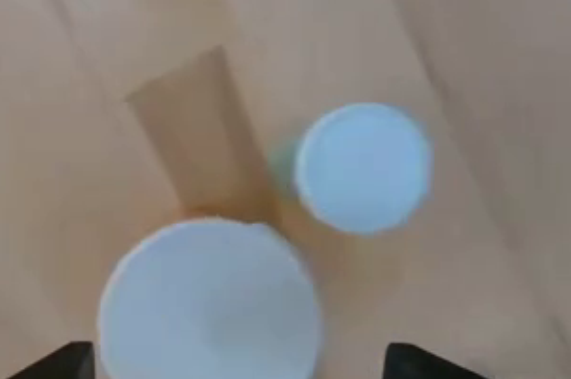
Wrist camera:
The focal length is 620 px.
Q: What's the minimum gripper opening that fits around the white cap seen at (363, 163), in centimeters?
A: Side to side, the width of the white cap seen at (363, 163) is about 2.7 cm.
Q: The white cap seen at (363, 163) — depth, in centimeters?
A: Along the camera's viewing axis, the white cap seen at (363, 163) is 12.4 cm out.
